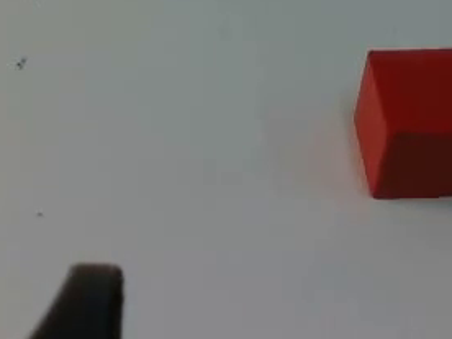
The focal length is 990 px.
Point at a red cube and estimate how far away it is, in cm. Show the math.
Pixel: (426, 120)
Edges: (425, 50), (429, 197)
Span in pixels = √((429 - 425)² + (197 - 50)²) = 147 px
Actual span ≈ 6.8 cm
Distance from the camera = focal length · actual span / span in pixels = 990 · 6.8 / 147 = 45.8 cm
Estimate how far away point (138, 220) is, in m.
0.457
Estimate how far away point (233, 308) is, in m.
0.427
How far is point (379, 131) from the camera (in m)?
0.442
